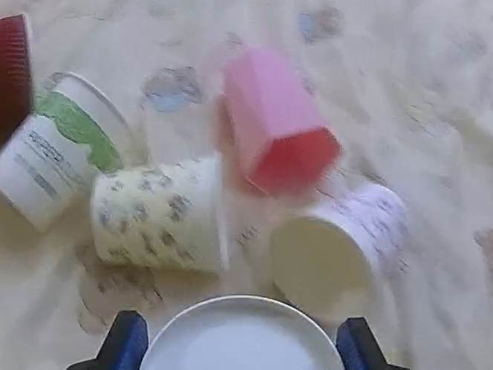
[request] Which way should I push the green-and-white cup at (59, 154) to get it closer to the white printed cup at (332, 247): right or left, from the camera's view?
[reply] right
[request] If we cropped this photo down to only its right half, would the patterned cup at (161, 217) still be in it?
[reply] no
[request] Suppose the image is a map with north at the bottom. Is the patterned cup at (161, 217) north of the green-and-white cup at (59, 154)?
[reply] yes
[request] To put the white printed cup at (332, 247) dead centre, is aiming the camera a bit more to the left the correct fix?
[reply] no
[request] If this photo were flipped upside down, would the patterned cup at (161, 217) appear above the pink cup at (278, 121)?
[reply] yes
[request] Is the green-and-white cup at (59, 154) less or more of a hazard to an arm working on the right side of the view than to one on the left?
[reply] less
